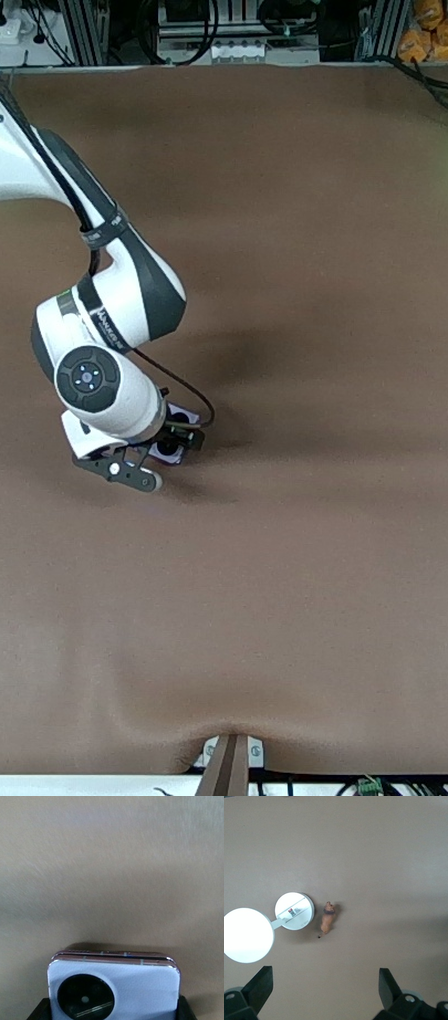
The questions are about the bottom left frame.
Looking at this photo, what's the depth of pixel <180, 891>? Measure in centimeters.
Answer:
12.6 cm
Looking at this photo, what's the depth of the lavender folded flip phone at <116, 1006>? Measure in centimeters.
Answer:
12.9 cm
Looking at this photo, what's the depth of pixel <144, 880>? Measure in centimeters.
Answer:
12.7 cm
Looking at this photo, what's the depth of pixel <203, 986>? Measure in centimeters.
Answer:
13.7 cm
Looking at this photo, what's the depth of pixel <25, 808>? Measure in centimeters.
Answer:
12.7 cm
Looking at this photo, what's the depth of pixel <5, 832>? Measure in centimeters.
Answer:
13.2 cm
